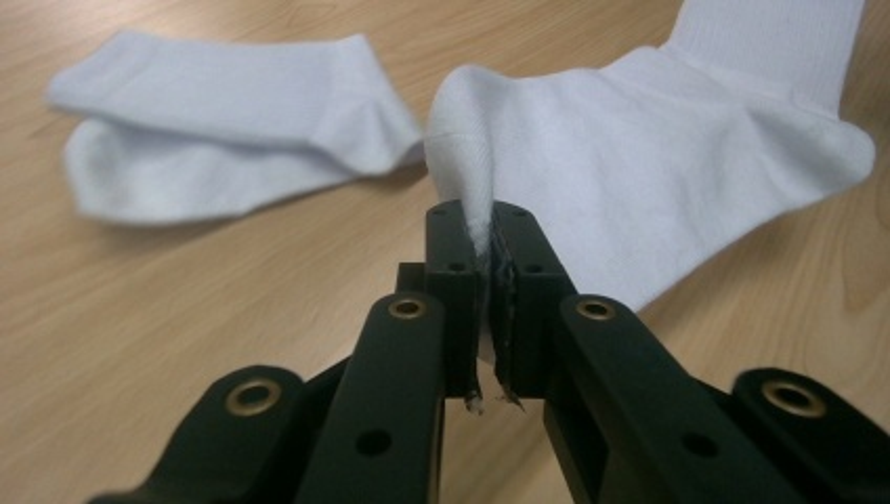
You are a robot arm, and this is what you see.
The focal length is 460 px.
Report the depth value at the white sock located at (229, 127).

0.188 meters.

Measured side to side, is the white sock located at (229, 127) larger than 0.05 meters?

Yes.

